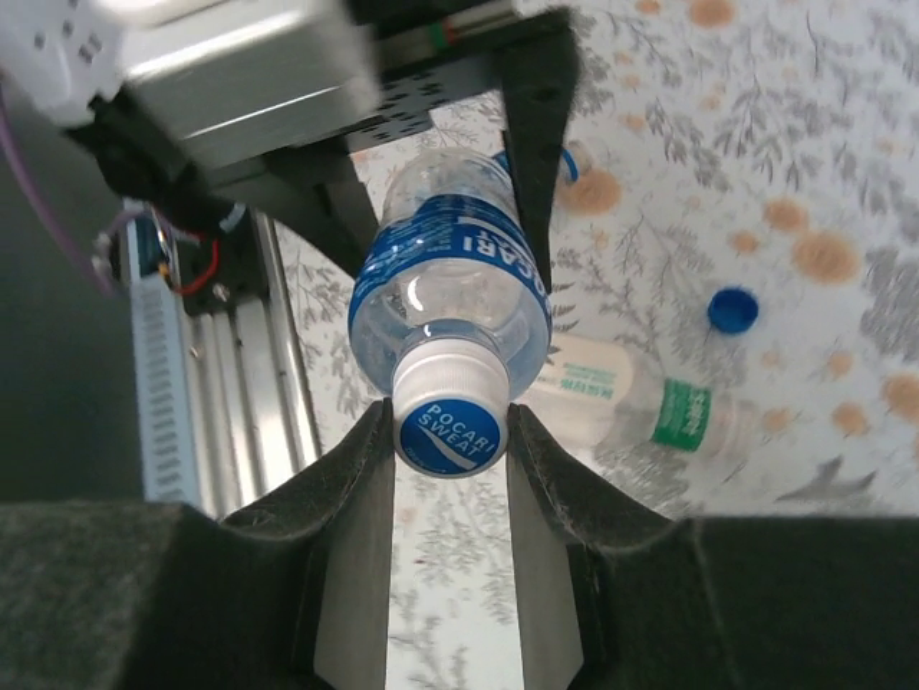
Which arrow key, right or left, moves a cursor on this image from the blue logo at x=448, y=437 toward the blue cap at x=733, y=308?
Right.

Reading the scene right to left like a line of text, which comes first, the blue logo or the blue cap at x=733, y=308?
The blue cap.

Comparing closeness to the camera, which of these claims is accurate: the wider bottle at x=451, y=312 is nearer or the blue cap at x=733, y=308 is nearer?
The wider bottle is nearer.

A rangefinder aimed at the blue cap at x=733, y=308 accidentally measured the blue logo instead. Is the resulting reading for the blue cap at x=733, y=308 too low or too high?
Too low.

